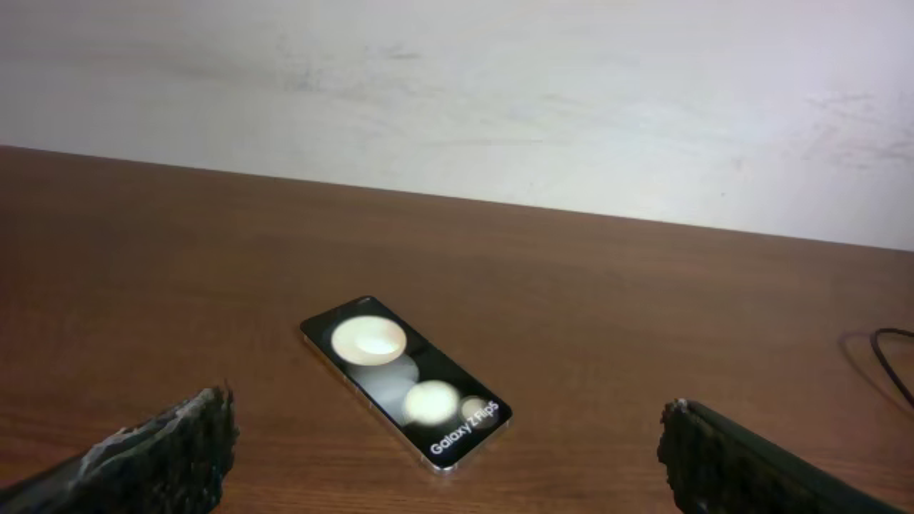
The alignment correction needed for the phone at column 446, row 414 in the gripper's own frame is 1 cm left and 15 cm down.
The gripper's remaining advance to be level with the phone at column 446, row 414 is 16 cm.
